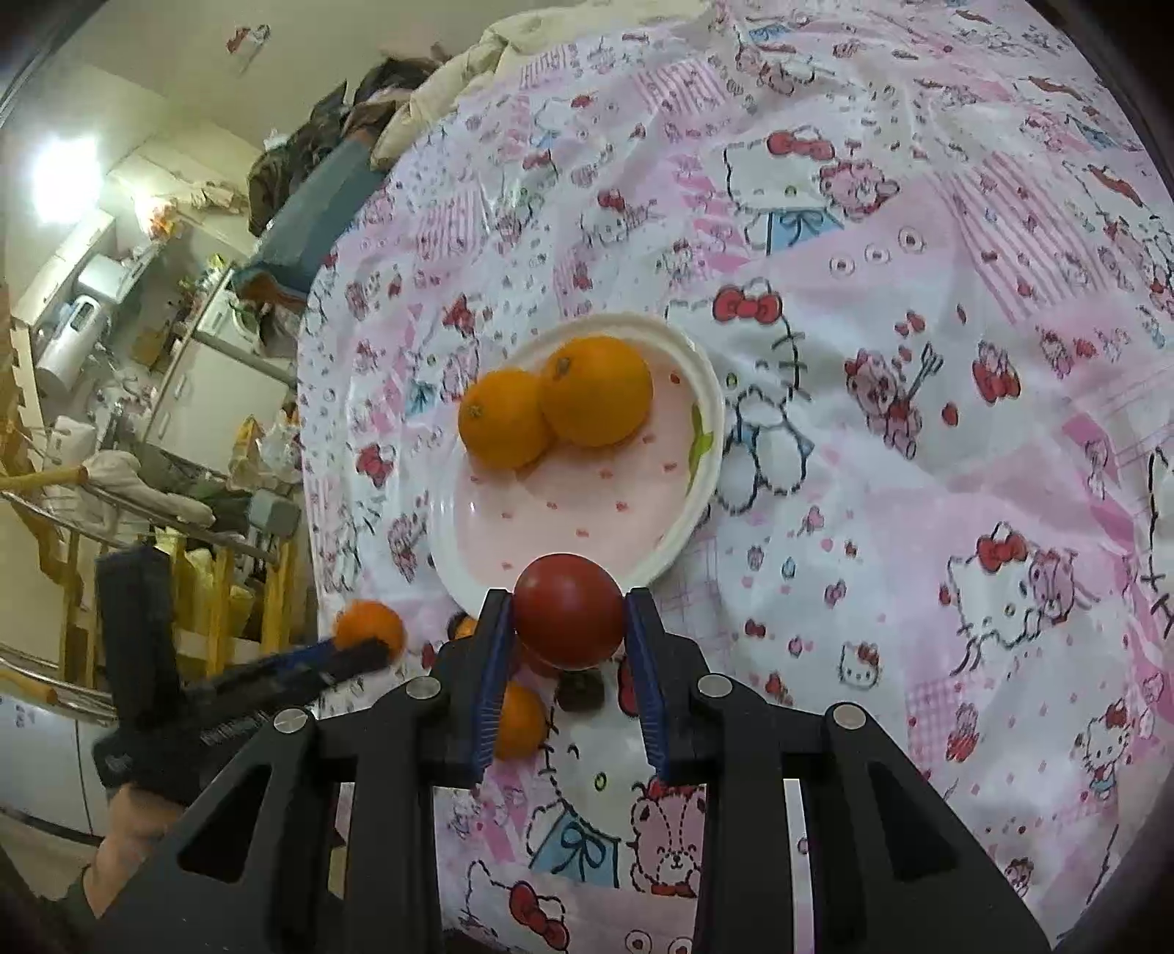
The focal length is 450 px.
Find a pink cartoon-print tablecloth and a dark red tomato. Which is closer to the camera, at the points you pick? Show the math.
Pink cartoon-print tablecloth: pixel (917, 412), depth ≈ 15.6 cm
Dark red tomato: pixel (567, 611), depth ≈ 11.2 cm
Depths: 11.2 < 15.6
Closer: dark red tomato
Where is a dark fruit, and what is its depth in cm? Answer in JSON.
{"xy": [580, 692], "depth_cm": 21.7}
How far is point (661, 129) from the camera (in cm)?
30.0
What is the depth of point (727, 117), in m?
0.273
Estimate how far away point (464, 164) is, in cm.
49.8
